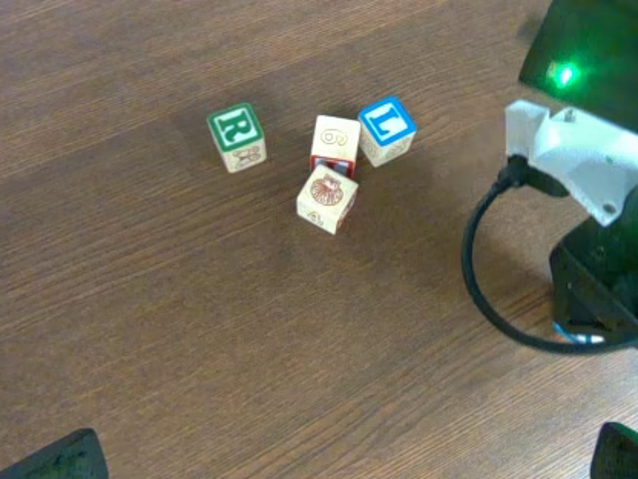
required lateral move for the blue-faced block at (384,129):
right
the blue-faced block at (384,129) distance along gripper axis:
27.8 cm
